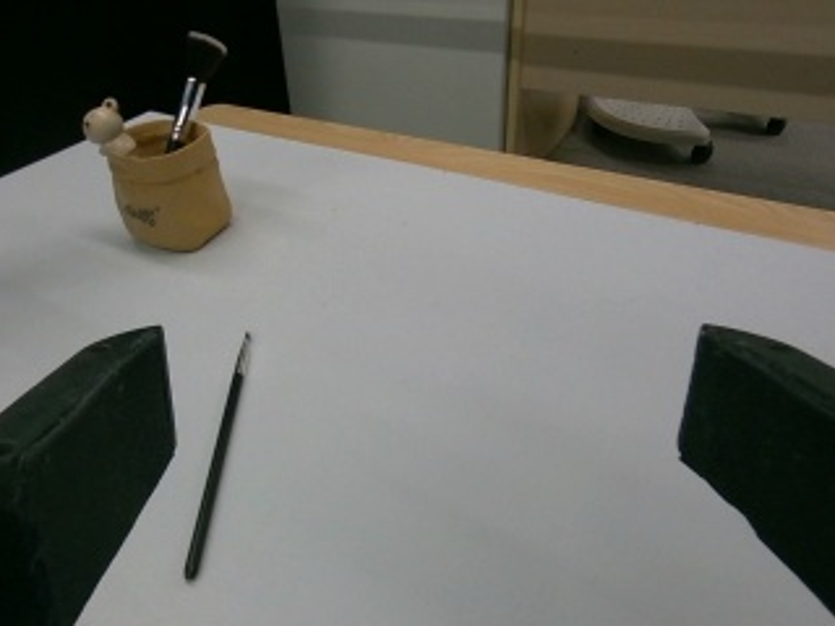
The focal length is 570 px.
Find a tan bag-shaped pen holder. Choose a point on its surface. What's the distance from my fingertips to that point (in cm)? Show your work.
Where the fingertips would meet: pixel (419, 345), depth ≈ 11.2 cm
Tan bag-shaped pen holder: pixel (170, 189), depth ≈ 39.2 cm
Ahead = object depth - fingertip depth = 39.2 - 11.2 = 28.0 cm
Right of the fingertips ≈ -15.0 cm
Down from the fingertips ≈ -9.2 cm
Total distance = √(ahead² + right² + down²) = √(28.0² + (-15.0)² + (-9.2)²) = 33.1 cm
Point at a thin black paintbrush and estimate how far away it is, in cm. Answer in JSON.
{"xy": [204, 45], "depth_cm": 40.0}
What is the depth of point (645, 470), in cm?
24.8
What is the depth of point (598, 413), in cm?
27.5
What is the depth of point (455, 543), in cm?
23.0
